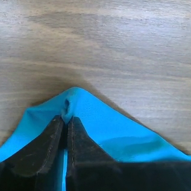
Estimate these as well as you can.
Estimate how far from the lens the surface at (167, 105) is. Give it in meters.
0.193 meters

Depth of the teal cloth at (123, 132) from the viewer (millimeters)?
190 millimeters

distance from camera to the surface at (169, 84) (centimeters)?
18.6 centimeters

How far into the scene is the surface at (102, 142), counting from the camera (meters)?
0.190 meters

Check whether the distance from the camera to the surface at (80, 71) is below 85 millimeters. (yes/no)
no

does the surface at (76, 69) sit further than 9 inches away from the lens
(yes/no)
no

